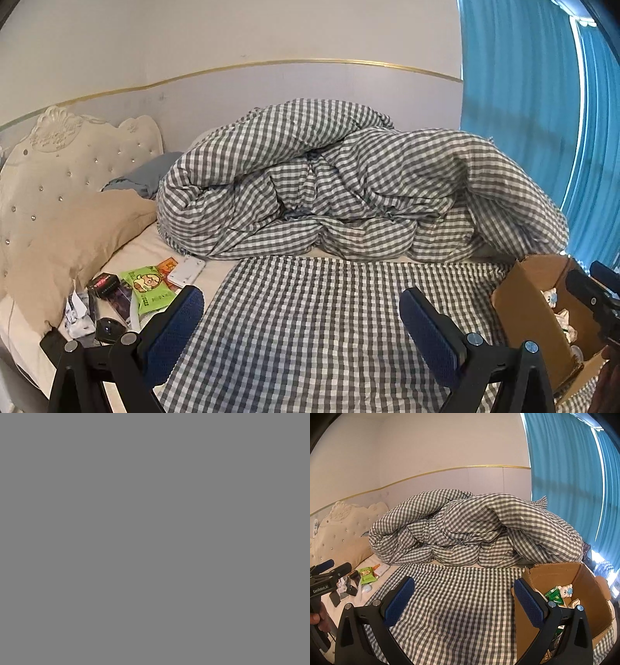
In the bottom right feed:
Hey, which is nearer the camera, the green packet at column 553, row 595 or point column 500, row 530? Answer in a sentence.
Out of the green packet at column 553, row 595 and point column 500, row 530, closest to the camera is the green packet at column 553, row 595.

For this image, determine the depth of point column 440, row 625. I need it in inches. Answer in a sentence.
Looking through the camera, point column 440, row 625 is about 12.9 in away.

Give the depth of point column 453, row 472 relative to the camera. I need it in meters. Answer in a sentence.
Point column 453, row 472 sits 1.197 m from the camera.

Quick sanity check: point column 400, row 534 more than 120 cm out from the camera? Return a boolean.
false

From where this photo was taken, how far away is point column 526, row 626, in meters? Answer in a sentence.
The z-distance from the camera to point column 526, row 626 is 0.206 m.

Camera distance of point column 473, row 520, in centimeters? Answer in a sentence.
The estimated depth of point column 473, row 520 from the camera is 50.9 cm.

